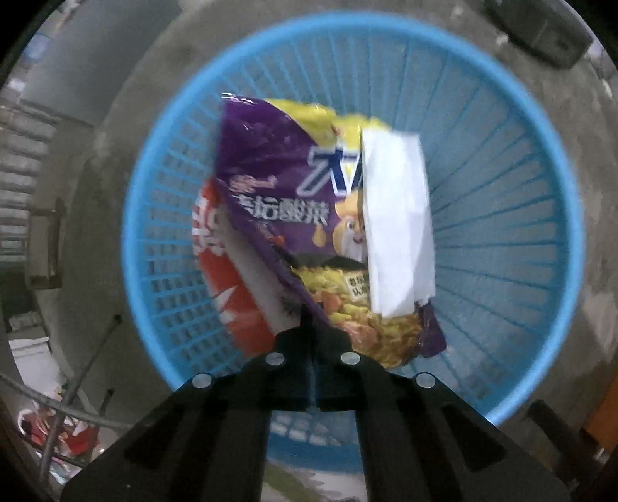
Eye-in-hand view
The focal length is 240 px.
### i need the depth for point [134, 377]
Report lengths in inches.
15.7 inches

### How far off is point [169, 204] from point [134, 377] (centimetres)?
52.8 centimetres

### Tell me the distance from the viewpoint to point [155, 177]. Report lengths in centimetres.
15.2 centimetres

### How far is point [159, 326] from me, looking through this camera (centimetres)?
14.5 centimetres

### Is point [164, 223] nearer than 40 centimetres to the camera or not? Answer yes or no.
yes

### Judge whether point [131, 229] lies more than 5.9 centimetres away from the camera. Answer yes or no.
yes

